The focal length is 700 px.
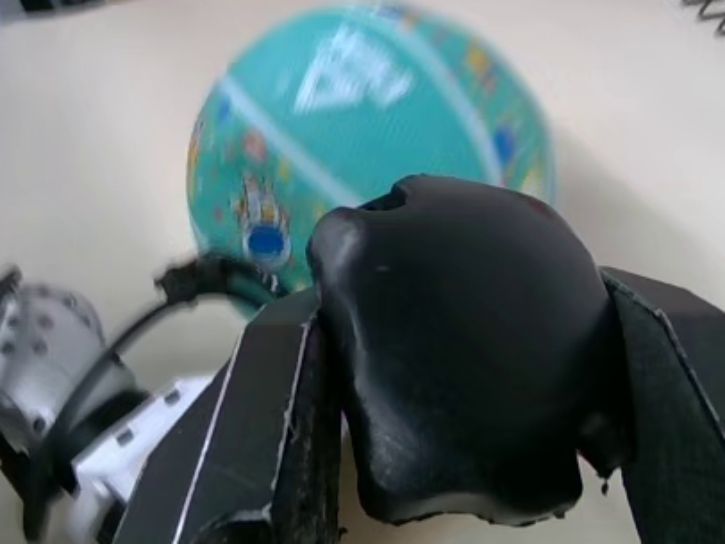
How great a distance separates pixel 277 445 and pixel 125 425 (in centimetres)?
22.7

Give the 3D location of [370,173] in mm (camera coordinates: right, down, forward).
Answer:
(3, -37, 260)

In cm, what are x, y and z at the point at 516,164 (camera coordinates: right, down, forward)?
(6.4, -4.4, 28.4)

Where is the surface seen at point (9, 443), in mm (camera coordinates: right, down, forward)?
(-144, 70, 291)

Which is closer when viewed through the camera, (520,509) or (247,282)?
(520,509)

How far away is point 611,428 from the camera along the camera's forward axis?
78 mm

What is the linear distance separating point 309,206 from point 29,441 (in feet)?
0.49

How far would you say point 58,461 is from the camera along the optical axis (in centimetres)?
27.7

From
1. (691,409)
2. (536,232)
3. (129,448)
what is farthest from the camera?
(129,448)

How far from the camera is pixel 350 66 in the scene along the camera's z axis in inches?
10.55

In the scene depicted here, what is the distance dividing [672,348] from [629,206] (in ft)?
1.24

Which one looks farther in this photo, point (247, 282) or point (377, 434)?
point (247, 282)

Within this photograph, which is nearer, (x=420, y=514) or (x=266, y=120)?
(x=420, y=514)

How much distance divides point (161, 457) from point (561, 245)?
0.175 ft

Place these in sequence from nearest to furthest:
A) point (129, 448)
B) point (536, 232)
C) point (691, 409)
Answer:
point (691, 409), point (536, 232), point (129, 448)

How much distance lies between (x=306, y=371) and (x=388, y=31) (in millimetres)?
234

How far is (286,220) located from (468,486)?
0.681ft

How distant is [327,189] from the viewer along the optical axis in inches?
10.32

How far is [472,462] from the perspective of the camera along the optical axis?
0.237ft

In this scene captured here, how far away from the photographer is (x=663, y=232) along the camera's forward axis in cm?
40.2

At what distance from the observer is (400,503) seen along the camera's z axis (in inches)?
2.84

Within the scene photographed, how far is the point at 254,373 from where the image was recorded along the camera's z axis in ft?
0.23

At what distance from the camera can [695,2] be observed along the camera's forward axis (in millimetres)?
566
